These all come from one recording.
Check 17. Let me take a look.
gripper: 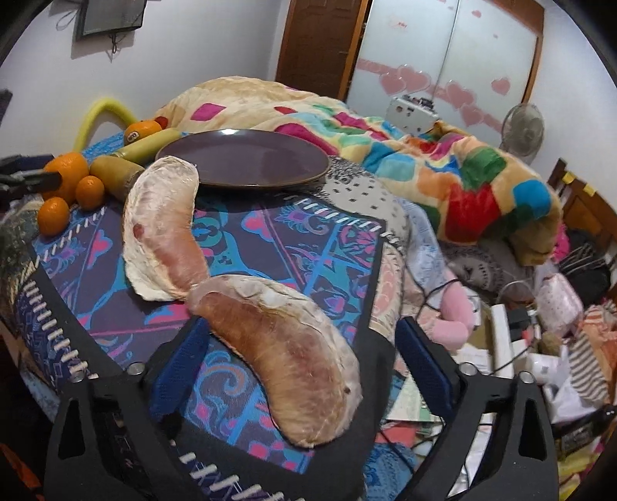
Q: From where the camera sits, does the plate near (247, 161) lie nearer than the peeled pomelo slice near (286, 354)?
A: no
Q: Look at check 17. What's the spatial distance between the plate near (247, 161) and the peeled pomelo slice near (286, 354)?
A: Roughly 9.1 inches.
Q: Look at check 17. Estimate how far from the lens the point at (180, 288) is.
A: 4.8 inches from the camera.
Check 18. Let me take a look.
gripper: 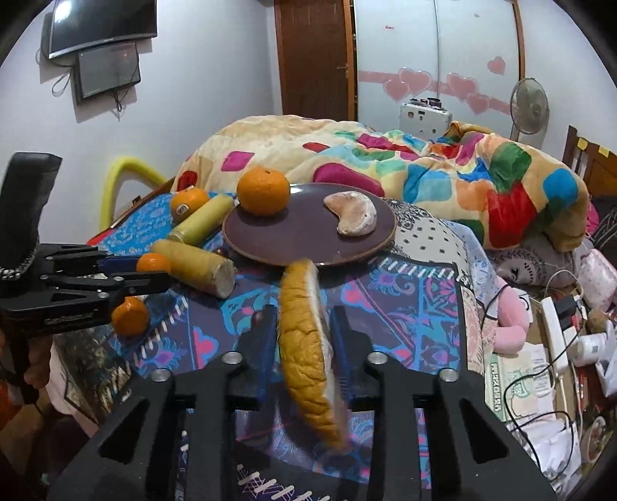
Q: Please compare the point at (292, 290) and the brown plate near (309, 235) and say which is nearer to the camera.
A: The point at (292, 290).
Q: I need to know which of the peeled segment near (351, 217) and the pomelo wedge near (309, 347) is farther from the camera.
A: The peeled segment is the farther one.
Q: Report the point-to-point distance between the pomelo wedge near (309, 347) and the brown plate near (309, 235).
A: About 7.5 inches, straight-line.
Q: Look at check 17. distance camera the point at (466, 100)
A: The point at (466, 100) sits about 50.0 inches away.
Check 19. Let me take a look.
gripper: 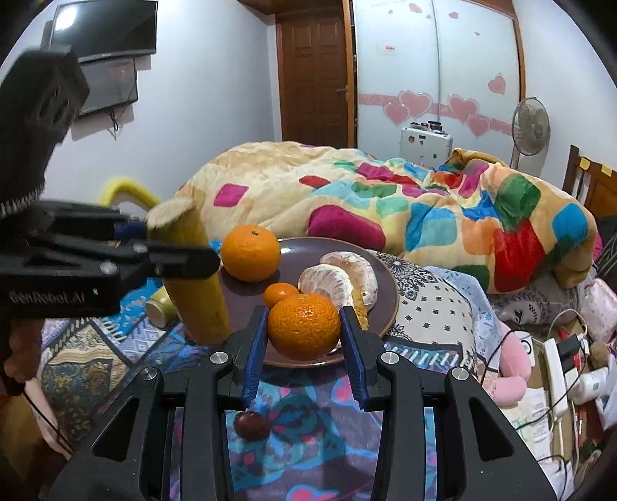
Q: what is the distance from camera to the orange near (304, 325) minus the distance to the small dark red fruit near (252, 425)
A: -1.1 inches, approximately.
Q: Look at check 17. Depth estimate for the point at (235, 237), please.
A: It's about 6.6 inches away.
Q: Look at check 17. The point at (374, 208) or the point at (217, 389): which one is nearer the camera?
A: Going with the point at (217, 389).
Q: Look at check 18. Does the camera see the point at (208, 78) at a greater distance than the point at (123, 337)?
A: yes
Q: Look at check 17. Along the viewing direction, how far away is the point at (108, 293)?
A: Estimated at 4.3 inches.
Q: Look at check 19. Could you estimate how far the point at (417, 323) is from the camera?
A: I'd say 8.1 inches.
